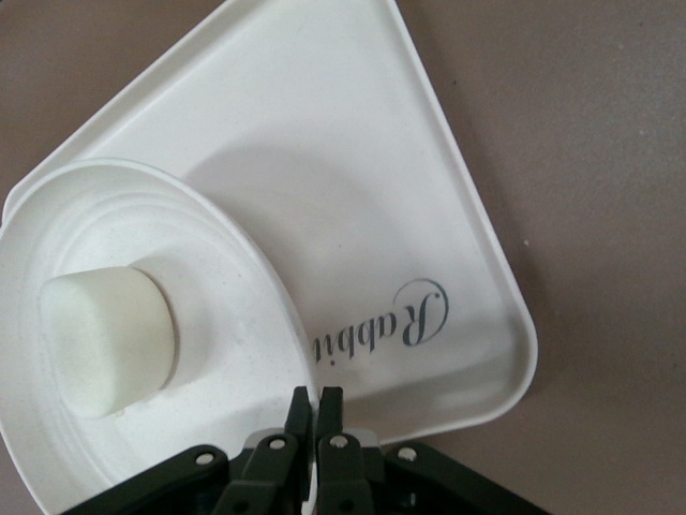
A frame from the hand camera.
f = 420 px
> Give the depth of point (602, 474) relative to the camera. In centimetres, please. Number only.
16.2
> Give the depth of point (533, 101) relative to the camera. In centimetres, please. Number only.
16.1
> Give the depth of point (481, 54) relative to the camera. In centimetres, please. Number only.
16.7
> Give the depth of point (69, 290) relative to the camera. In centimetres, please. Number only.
16.4
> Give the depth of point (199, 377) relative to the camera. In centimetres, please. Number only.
18.9
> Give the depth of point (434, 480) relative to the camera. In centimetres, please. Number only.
9.8
